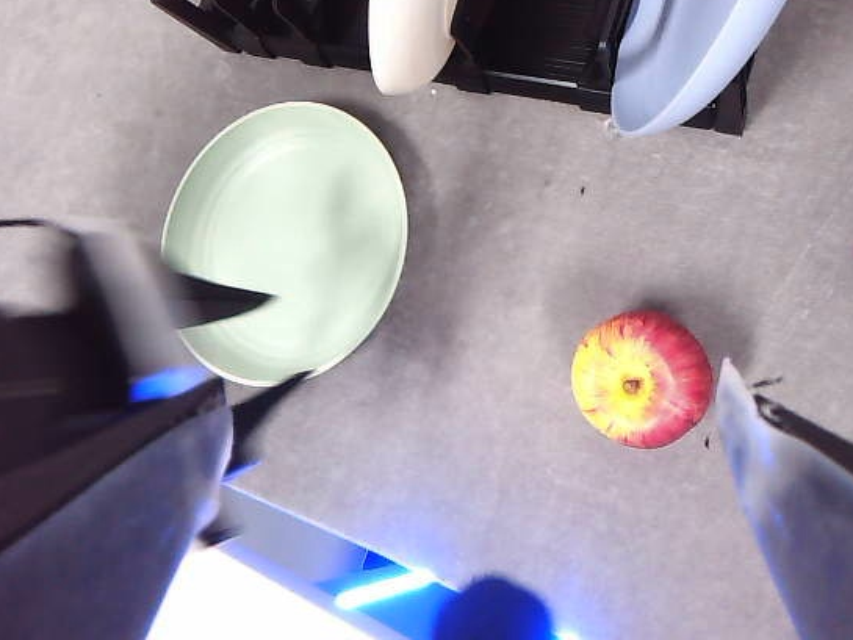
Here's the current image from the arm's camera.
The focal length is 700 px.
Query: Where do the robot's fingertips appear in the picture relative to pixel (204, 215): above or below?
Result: The robot's fingertips appear below pixel (204, 215) in the picture.
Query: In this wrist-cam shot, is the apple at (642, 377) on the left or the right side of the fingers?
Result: Easy: right.
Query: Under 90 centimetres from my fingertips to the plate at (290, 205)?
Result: Yes.
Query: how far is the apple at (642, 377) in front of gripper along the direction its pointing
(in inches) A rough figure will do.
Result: I'd say 8 inches.
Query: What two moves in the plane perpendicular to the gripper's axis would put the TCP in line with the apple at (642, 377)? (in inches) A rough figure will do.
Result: Shift 3 inches to the right and 4 inches down.
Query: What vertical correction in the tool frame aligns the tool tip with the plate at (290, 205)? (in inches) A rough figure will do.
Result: The gripper's vertical error to the plate at (290, 205), expressed in its own frame, is 3 inches down.
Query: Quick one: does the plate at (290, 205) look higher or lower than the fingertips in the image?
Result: In the image, the plate at (290, 205) appears higher than the fingertips.
